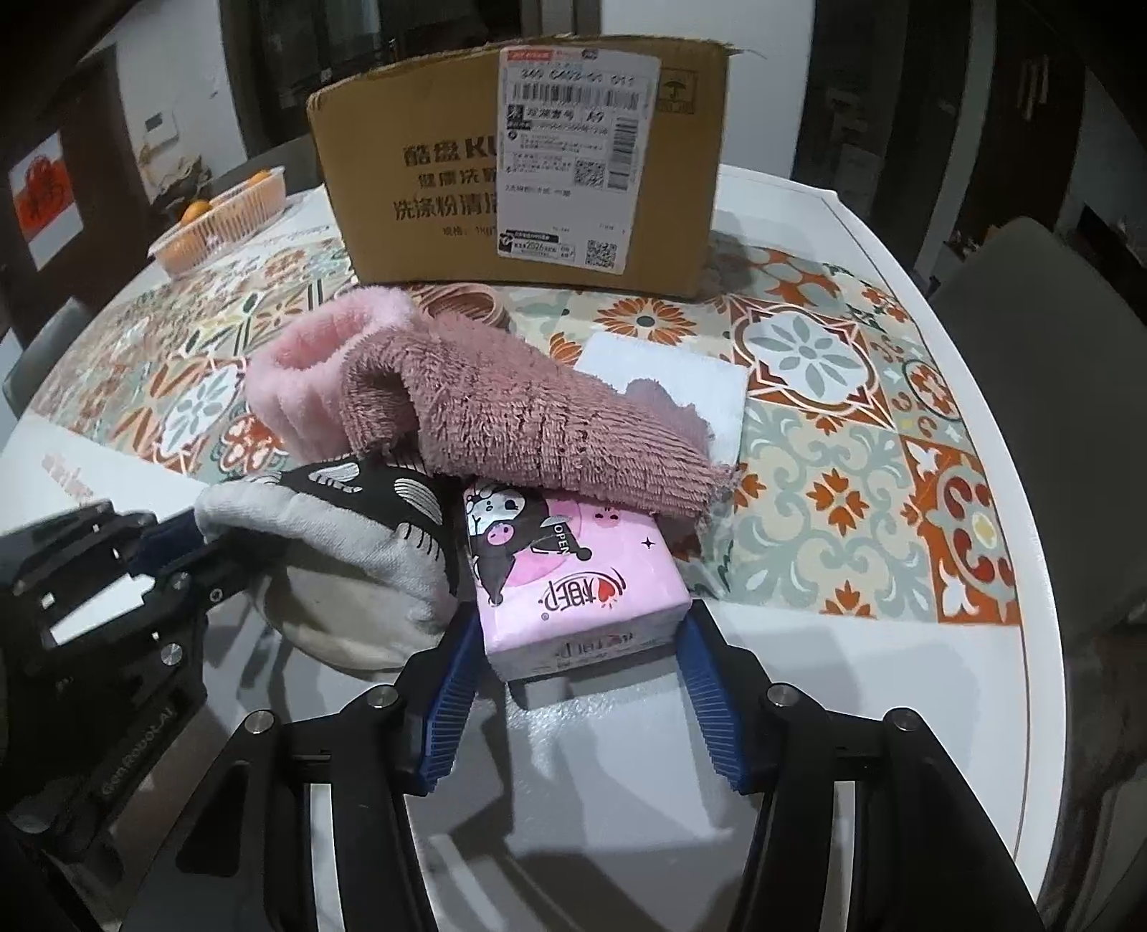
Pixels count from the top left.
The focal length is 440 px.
| the small pink packet width, estimated | 49 millimeters. |
| greater camera distance (the cardboard box at (408,134), the fluffy pink scrunchie at (296,373)) | The cardboard box. |
| distance from the small pink packet at (575,581) to the fluffy pink scrunchie at (296,373) | 122 millimeters. |
| distance from camera to the small pink packet | 105 millimeters. |
